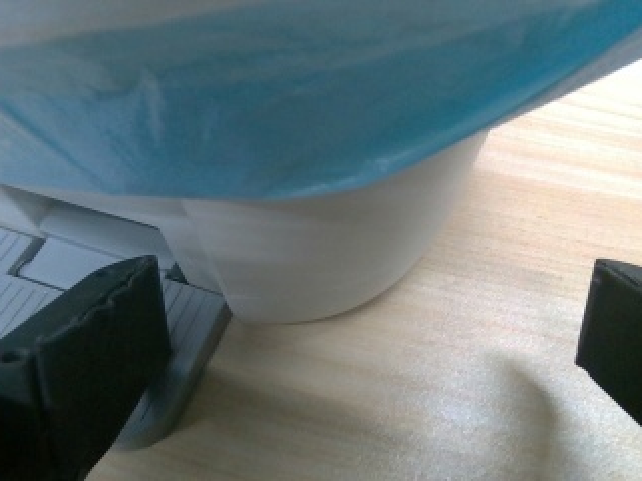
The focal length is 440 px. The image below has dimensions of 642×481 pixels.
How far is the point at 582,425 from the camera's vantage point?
0.330ft

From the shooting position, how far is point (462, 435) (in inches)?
3.88

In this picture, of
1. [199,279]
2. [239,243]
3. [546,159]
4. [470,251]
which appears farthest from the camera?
[546,159]

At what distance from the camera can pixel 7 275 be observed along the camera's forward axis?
9.6 cm

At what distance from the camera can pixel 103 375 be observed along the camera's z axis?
0.222 feet

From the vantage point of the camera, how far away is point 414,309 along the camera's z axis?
0.379 ft

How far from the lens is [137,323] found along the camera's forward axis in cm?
7.6

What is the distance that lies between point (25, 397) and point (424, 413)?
0.079 m

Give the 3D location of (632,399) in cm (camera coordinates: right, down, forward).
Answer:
(5.4, 2.7, 7.3)

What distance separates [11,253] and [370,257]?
0.263 feet

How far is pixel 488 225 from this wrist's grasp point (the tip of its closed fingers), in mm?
46

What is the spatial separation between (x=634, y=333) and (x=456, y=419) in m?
0.045

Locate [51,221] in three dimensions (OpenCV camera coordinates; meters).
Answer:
(-0.063, -0.004, 0.102)

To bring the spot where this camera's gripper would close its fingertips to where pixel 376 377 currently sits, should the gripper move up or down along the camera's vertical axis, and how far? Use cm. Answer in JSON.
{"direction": "down", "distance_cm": 2.7}

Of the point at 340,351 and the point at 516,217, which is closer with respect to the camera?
the point at 340,351

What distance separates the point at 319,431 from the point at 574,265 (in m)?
0.087

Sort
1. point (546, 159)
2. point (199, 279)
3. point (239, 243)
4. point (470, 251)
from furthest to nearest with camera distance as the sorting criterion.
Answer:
point (546, 159) → point (470, 251) → point (199, 279) → point (239, 243)

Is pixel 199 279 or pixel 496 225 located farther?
pixel 496 225

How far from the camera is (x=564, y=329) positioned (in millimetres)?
114

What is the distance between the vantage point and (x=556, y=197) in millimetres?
140

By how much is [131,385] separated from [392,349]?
6.1 cm

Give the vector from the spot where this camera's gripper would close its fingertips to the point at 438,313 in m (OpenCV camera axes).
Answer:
(0.019, 0.013, 0.003)

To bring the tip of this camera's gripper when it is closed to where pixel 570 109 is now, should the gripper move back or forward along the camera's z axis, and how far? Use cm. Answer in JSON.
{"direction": "forward", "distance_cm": 5.3}

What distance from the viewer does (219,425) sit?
99mm

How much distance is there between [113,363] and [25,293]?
39 mm

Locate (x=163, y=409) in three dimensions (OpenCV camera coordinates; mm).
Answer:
(-30, 32, 83)

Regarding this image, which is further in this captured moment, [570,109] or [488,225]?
[570,109]
